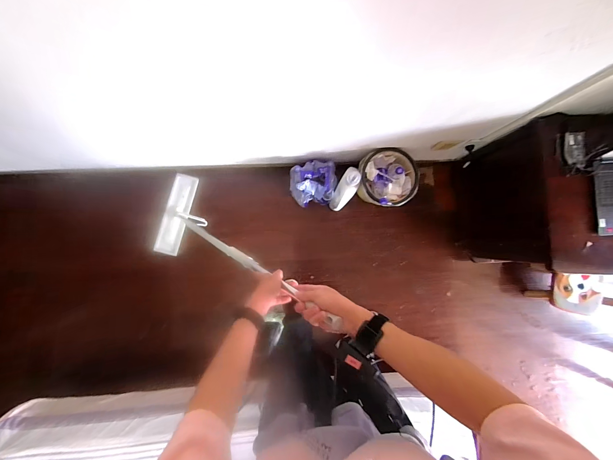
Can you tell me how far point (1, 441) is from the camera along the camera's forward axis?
3.067 ft

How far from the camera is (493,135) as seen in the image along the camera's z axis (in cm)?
105.9

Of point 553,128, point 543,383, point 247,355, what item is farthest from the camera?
point 543,383

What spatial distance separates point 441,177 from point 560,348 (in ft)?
4.527

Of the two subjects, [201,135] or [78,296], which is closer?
[201,135]

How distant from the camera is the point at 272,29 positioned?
3.850ft

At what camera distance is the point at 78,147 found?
1.581 meters

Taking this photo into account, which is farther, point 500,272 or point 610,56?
point 500,272

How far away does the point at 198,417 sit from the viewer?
0.331 metres

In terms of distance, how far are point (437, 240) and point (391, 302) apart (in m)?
0.457

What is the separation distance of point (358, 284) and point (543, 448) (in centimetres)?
118.7

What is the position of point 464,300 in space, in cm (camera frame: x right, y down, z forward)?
(99.8, 44.7, 172.0)

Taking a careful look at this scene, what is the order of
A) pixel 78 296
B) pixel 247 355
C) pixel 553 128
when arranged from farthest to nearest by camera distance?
1. pixel 78 296
2. pixel 553 128
3. pixel 247 355

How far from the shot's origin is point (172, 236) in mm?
1354

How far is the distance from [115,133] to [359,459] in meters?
1.855

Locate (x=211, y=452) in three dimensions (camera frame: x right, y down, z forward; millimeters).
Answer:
(-108, 252, 308)

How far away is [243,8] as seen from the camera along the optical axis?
1093mm

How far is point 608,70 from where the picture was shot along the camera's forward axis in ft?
2.104

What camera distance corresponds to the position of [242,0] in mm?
1088

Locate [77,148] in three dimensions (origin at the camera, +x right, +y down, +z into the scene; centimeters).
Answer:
(-134.9, -48.0, 160.2)

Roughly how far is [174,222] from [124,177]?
0.593 meters

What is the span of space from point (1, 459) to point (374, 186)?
166.2 cm

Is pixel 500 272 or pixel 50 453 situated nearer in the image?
pixel 50 453
